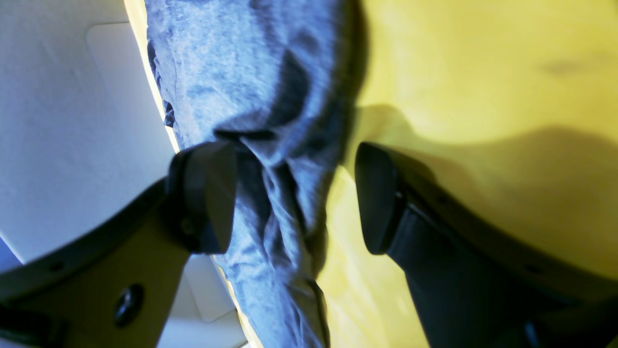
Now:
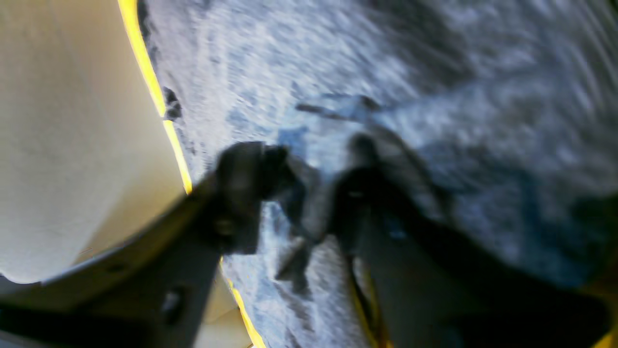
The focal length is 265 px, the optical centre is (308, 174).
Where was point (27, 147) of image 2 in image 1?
[64, 163]
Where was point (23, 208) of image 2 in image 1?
[57, 215]
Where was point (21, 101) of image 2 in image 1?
[64, 128]
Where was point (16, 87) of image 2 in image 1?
[61, 117]
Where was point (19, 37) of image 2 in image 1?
[67, 83]
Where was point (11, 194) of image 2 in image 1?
[49, 202]
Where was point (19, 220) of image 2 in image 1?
[52, 226]
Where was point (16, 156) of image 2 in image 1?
[56, 171]
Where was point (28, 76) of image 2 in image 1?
[70, 109]
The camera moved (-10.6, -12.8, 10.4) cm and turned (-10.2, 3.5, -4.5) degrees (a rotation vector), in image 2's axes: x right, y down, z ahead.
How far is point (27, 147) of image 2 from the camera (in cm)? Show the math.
In image 1: (64, 163)
Lens distortion: small
Corrected for the turn = (64, 163) rotated by (10.2, -3.5, 4.5) degrees = (27, 91)
Shift in y = 91 - 147 = -56 px
Pixels from centre = 91 - 174 = -83 px
Depth = (focal length · move down - pixels from centre · move ahead) / shift = (265 · (-12.8) - (-83) · 10.4) / (-56) = (-3392 - (-863.2)) / (-56) = -2528.8 / (-56) = 45.2 cm
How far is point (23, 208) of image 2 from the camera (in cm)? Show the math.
In image 1: (57, 215)
Lens distortion: small
Corrected for the turn = (57, 215) rotated by (10.2, -3.5, 4.5) degrees = (25, 147)
Shift in y = 147 - 208 = -61 px
Pixels from centre = 147 - 174 = -27 px
Depth = (focal length · move down - pixels from centre · move ahead) / shift = (265 · (-12.8) - (-27) · 10.4) / (-61) = (-3392 - (-280.8)) / (-61) = -3111.2 / (-61) = 51.0 cm
